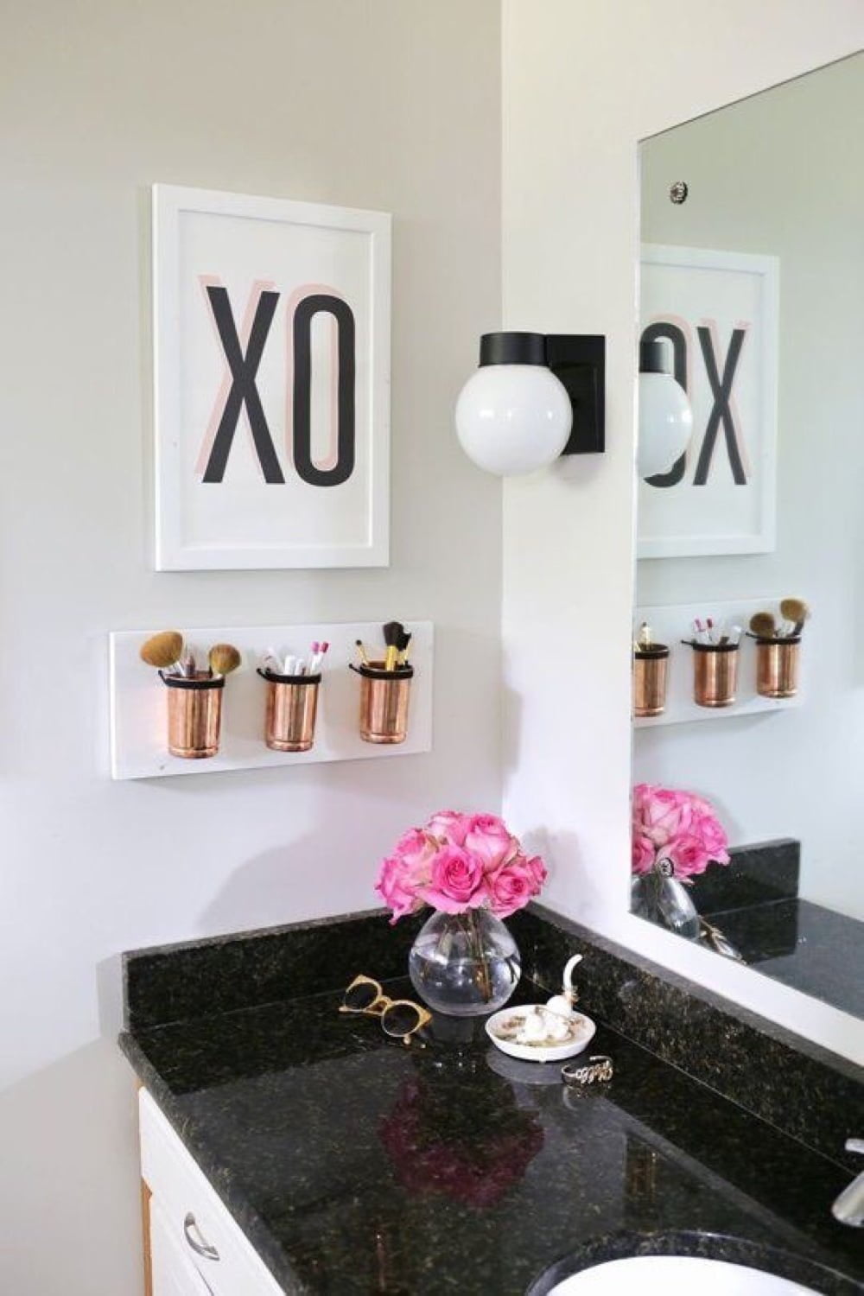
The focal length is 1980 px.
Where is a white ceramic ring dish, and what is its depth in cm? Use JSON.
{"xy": [537, 1047], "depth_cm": 232.3}
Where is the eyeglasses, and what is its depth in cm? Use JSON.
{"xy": [385, 1008], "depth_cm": 243.7}
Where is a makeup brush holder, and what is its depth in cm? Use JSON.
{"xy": [194, 714], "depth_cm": 234.9}
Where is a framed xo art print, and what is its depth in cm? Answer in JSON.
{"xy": [270, 381], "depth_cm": 242.2}
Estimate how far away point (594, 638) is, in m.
2.439
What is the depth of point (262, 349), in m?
2.414
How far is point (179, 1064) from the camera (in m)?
2.315
